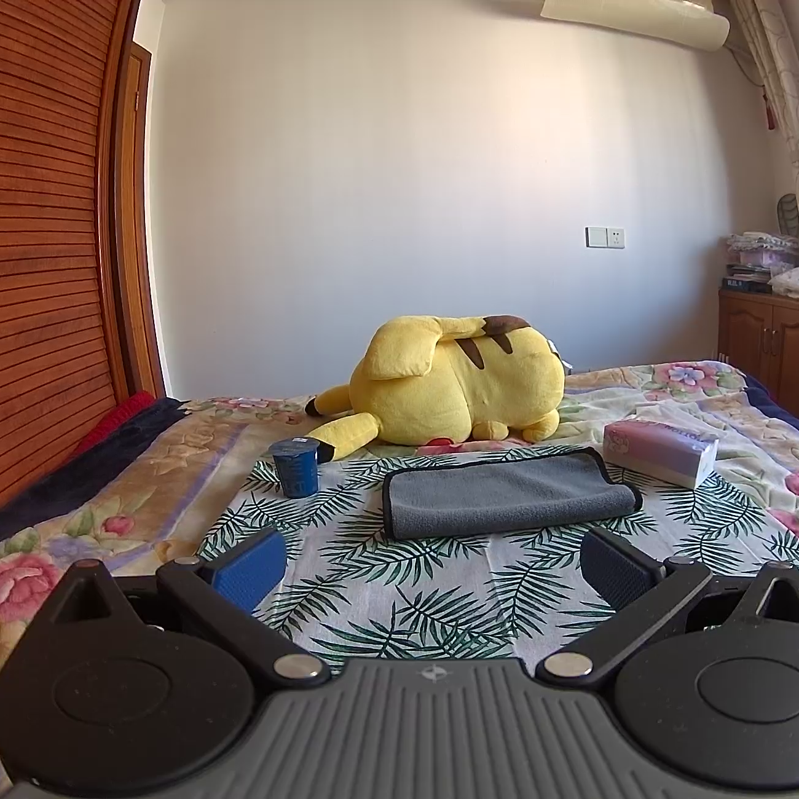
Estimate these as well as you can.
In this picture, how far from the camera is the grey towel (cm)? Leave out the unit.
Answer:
53.2
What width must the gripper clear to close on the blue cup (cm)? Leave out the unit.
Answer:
5.2
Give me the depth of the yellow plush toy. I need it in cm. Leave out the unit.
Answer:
77.1
